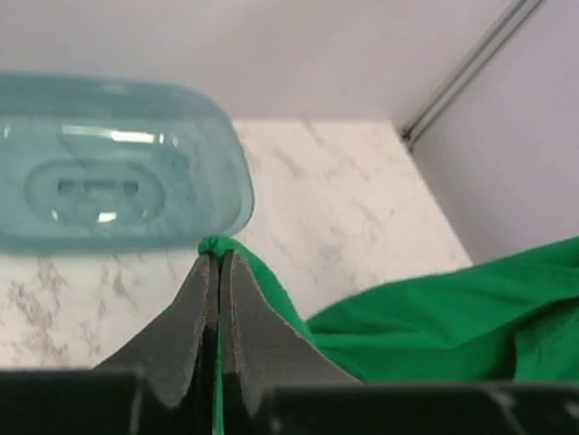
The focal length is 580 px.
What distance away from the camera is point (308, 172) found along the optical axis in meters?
0.937

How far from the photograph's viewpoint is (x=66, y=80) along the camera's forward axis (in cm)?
72.6

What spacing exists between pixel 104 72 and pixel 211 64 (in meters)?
0.152

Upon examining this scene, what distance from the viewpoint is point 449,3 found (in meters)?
0.895

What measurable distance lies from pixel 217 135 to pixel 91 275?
26.0 centimetres

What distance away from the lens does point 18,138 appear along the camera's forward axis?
715 mm

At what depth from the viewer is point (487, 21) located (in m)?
0.967

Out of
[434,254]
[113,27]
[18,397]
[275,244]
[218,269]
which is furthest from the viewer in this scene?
[434,254]

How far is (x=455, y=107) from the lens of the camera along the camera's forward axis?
1081 mm

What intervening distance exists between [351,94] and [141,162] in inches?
15.56

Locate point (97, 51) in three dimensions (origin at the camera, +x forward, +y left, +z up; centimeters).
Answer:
(71.3, 24.5, 21.2)

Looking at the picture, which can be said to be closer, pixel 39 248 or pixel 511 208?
pixel 39 248

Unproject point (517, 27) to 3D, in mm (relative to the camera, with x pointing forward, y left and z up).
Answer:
(963, -365, 306)

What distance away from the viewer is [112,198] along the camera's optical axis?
0.738m

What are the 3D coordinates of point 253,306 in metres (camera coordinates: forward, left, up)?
(0.106, 0.007, -0.016)

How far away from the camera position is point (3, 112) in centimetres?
70.2

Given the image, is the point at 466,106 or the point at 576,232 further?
the point at 466,106

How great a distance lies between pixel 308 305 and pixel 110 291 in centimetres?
26.4

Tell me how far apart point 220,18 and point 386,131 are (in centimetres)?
45.5

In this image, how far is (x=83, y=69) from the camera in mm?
729

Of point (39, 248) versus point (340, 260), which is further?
point (340, 260)

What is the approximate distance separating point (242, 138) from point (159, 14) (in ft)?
0.868

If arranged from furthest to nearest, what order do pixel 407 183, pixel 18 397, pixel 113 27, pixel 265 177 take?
pixel 407 183
pixel 265 177
pixel 113 27
pixel 18 397
